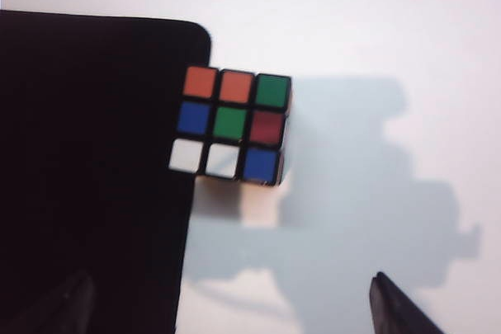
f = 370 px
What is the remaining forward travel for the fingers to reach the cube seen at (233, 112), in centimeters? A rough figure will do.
11 cm
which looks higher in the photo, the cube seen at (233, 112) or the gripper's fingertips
the cube seen at (233, 112)
